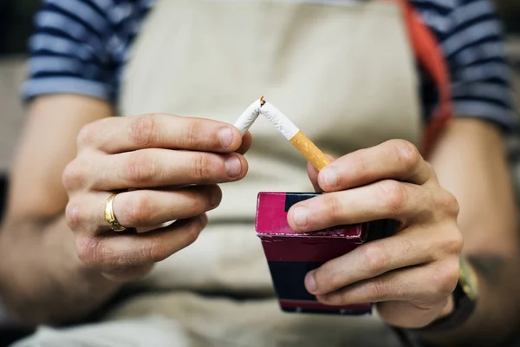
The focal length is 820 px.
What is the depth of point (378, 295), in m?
0.463
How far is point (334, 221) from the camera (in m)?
0.429
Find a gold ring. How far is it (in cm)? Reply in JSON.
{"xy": [112, 216], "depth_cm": 45.2}
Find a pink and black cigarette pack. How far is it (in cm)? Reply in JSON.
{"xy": [305, 252], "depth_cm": 45.9}
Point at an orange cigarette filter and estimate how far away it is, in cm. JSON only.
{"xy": [309, 151], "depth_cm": 44.6}
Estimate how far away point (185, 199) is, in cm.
45.0
